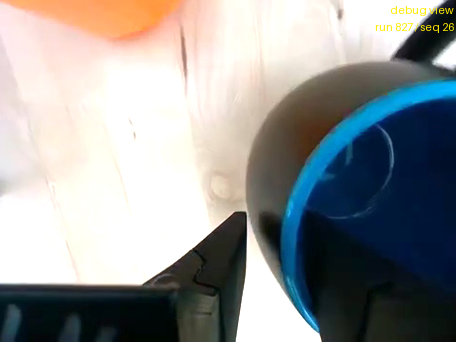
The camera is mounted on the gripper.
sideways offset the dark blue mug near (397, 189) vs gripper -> right 6.8 cm
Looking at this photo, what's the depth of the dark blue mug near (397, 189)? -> approx. 16.1 cm
